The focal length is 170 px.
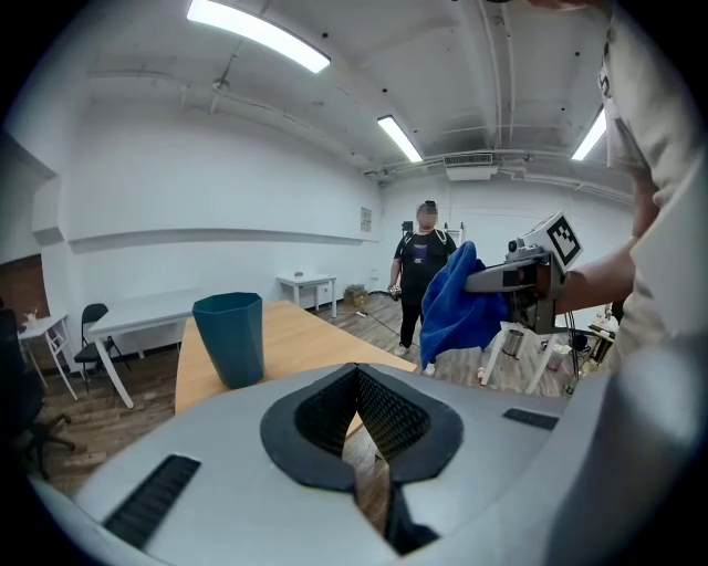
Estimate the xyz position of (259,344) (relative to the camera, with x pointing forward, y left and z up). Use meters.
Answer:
(0.515, 0.332, -0.212)

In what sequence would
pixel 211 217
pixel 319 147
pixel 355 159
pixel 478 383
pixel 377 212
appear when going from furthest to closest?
pixel 377 212 → pixel 355 159 → pixel 319 147 → pixel 211 217 → pixel 478 383

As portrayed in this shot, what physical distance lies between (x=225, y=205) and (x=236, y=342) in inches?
88.33

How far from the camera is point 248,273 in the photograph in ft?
7.386

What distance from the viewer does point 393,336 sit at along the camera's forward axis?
2.407 meters

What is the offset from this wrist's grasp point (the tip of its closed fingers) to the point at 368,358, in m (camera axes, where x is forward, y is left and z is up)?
(0.594, -0.053, -0.282)

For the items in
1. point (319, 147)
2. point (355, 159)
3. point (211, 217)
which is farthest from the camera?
point (355, 159)

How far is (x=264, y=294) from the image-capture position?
2504mm

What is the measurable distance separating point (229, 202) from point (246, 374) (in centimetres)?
231.1

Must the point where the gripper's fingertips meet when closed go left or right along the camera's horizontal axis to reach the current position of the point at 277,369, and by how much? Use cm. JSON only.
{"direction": "left", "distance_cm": 32.0}

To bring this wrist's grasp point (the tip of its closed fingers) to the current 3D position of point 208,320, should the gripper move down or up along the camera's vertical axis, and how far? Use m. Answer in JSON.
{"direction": "down", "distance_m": 0.048}

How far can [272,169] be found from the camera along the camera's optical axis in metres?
2.109

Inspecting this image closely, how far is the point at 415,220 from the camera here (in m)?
3.870

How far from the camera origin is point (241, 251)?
2.121 meters

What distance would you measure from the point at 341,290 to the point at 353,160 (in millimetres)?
2918

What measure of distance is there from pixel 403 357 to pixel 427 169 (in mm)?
4105

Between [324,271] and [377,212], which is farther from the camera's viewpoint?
[377,212]

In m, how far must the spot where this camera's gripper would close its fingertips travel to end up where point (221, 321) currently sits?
0.471

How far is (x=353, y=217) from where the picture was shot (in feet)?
11.972

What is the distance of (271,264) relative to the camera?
2514 millimetres

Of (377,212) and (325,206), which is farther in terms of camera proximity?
(377,212)

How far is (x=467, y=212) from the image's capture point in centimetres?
311.1

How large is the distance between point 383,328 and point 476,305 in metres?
2.589

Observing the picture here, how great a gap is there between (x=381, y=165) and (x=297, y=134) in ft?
6.702

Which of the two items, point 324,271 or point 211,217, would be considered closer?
point 211,217

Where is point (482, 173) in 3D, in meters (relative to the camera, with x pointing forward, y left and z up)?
(2.423, -2.480, 2.156)

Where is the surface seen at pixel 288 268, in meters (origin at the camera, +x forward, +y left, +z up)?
(2.750, 1.153, 0.266)
